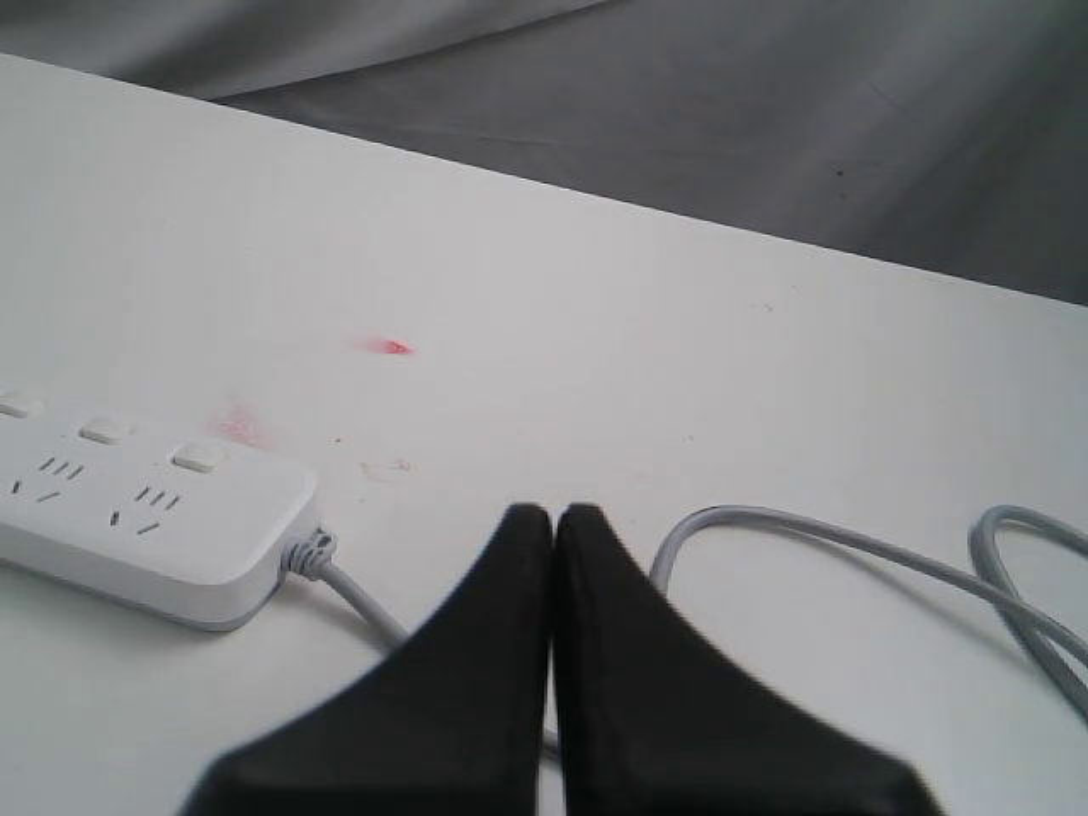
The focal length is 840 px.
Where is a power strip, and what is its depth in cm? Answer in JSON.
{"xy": [164, 519], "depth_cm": 30.9}
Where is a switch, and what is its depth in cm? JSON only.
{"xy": [194, 458], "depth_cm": 33.4}
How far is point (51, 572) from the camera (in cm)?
31.7
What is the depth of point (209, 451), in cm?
33.8
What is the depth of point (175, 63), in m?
1.269
